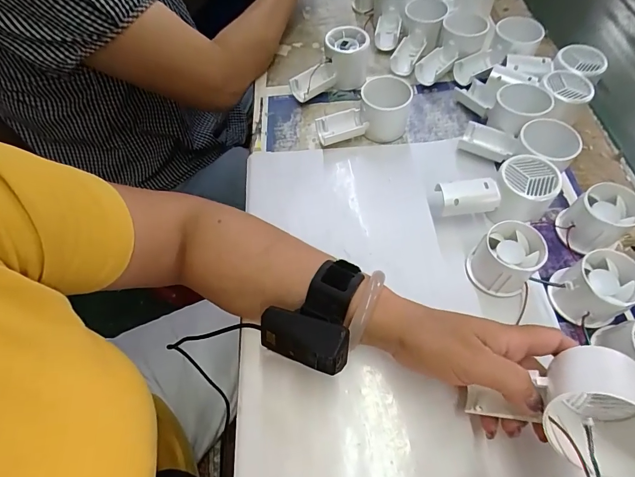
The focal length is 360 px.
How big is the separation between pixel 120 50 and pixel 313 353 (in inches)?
15.51

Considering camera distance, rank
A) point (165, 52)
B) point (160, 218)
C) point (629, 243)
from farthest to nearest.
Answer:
point (165, 52) > point (629, 243) > point (160, 218)

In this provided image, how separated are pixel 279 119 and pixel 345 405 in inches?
14.11

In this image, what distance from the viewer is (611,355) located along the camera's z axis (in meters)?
0.235

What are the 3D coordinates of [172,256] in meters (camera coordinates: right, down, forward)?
(-0.124, 0.015, 0.316)

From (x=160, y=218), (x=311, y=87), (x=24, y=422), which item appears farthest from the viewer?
(x=311, y=87)

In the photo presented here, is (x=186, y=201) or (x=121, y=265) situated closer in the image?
(x=121, y=265)

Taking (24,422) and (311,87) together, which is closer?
(24,422)

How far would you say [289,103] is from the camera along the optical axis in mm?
501

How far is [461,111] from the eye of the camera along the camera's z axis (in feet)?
1.574

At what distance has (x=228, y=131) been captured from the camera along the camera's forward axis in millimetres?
727

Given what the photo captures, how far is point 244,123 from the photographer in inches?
32.23

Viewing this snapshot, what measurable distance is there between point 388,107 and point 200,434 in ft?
1.560

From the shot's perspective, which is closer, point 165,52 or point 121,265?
point 121,265

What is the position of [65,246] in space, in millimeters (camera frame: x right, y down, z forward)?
(-154, 5, 226)

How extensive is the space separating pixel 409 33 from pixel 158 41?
330 mm

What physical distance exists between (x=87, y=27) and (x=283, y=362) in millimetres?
395

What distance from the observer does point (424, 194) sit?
1.364 feet

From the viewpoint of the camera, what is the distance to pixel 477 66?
493mm

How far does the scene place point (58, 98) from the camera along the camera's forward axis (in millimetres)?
499

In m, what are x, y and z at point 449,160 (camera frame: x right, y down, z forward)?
(0.159, -0.092, 0.435)

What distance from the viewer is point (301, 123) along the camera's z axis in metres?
0.478

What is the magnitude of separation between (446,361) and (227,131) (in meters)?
0.621
